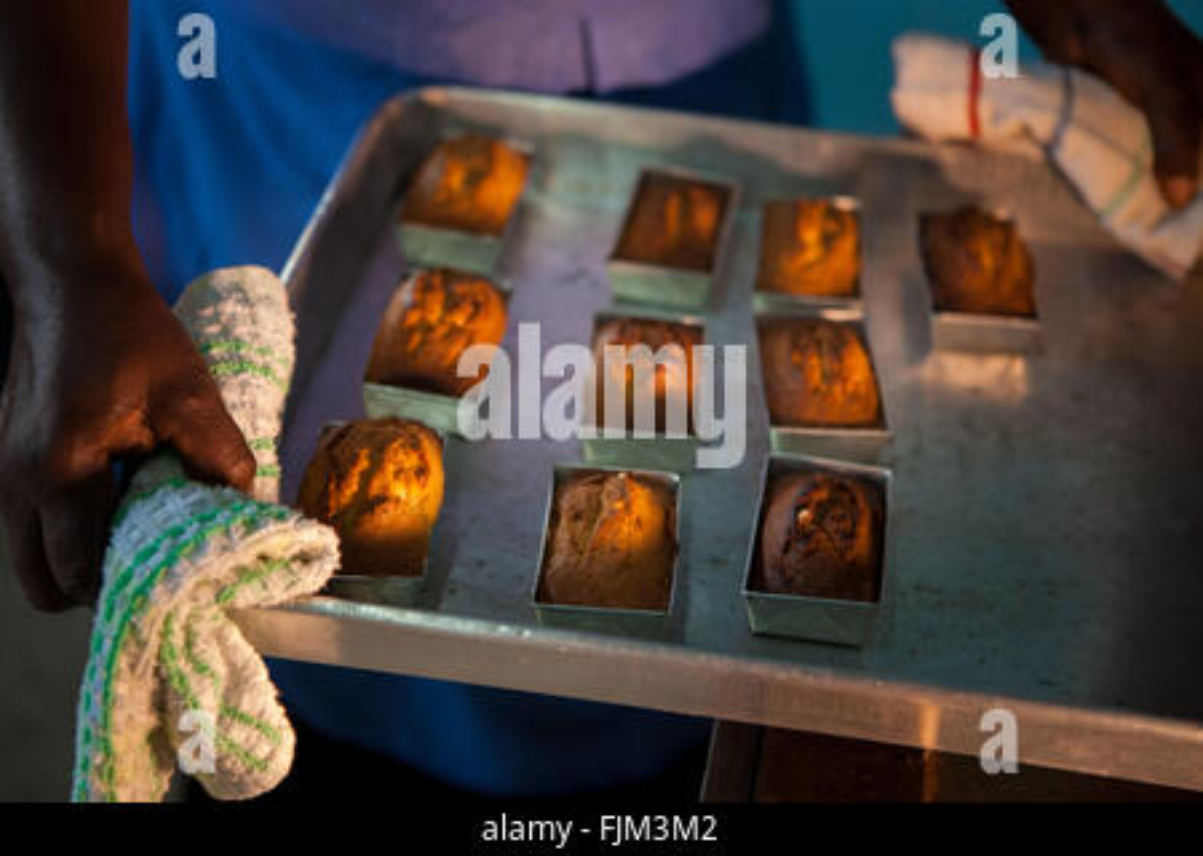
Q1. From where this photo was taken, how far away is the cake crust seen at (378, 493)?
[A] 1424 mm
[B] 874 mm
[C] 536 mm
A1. [B] 874 mm

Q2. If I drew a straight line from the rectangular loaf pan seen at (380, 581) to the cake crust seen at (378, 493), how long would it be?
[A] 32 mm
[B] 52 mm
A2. [B] 52 mm

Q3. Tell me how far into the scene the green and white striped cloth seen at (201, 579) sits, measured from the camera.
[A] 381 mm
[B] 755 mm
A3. [B] 755 mm

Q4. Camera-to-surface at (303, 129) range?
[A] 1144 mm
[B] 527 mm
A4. [A] 1144 mm

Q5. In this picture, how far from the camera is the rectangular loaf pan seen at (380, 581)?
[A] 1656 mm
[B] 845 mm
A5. [B] 845 mm

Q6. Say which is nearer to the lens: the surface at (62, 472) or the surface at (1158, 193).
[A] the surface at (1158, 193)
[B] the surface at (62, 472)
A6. [B] the surface at (62, 472)

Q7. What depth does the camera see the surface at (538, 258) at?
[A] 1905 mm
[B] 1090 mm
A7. [B] 1090 mm

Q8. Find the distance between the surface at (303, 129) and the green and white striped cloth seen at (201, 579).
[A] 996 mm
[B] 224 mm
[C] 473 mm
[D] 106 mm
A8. [C] 473 mm

